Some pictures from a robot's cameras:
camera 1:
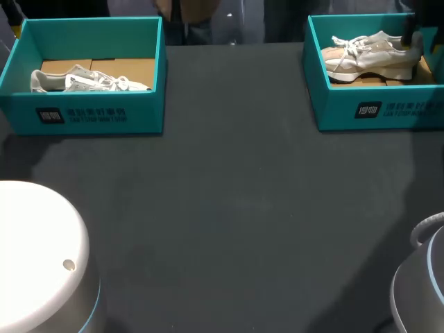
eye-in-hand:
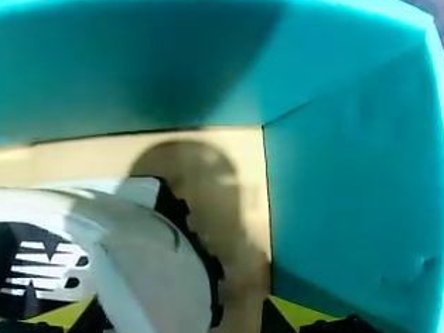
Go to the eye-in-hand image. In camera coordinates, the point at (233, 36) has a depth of 67 mm.
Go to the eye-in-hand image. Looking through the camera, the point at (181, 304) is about 70 mm away.
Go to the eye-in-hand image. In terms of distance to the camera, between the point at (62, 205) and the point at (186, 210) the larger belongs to the point at (186, 210).
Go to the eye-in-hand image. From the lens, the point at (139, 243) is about 77 mm away.
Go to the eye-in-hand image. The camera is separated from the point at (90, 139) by 164 mm.
